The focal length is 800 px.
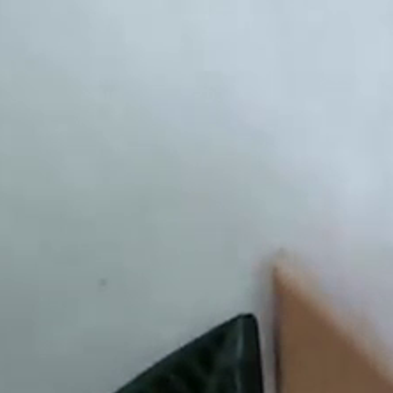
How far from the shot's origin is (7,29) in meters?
0.116

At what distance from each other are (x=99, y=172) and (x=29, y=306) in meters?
0.025

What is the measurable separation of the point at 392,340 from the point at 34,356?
0.182 feet

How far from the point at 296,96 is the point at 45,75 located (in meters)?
0.035

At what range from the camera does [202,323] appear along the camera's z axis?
121 mm

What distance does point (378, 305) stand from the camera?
11.5 centimetres

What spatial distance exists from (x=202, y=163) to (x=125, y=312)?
1.04 inches

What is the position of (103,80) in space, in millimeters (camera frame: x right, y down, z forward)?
(-13, -16, 115)

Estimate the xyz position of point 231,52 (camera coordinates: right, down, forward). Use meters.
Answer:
(0.005, -0.020, 0.110)

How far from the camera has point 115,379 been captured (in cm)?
12.6

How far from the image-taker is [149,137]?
0.116 metres

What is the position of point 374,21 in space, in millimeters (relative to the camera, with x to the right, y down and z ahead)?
(24, -23, 105)

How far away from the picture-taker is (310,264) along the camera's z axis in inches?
4.56

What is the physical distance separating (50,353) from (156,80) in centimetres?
4.6

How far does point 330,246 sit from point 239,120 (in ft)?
0.073

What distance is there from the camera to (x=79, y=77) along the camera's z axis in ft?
0.380

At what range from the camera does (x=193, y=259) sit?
0.119 meters

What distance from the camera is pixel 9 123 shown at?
11.9 centimetres
